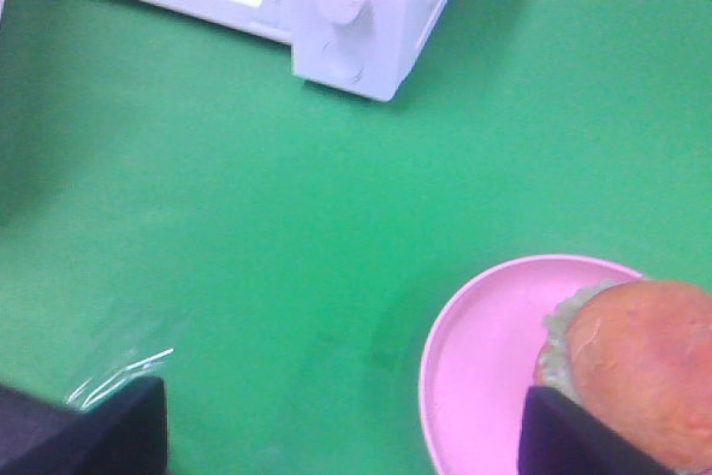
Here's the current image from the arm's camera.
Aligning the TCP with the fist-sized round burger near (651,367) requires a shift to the right.
